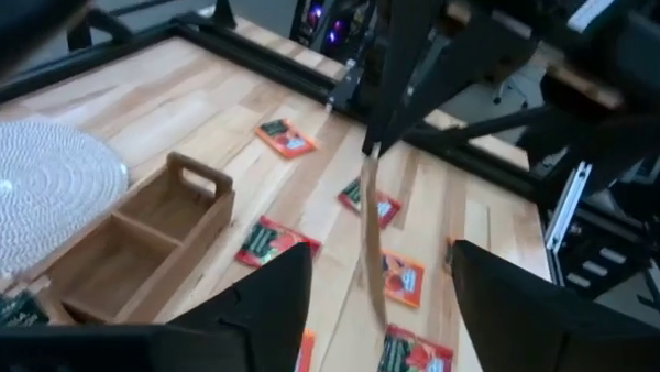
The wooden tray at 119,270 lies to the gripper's left.
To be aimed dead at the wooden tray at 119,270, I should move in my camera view down.
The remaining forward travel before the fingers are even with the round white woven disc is 245 millimeters.
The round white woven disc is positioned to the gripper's left.
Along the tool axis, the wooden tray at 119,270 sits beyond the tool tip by 173 millimeters.
